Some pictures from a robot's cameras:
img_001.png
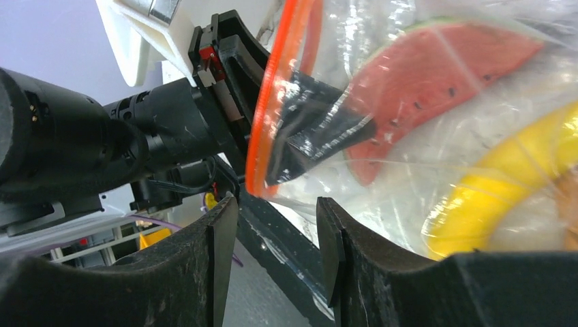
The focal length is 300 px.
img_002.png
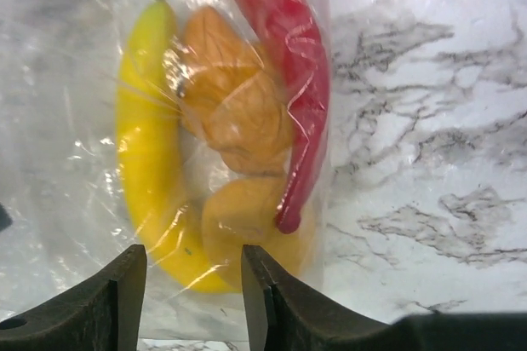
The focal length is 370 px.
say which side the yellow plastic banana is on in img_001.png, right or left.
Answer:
Right
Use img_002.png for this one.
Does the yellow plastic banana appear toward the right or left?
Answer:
Left
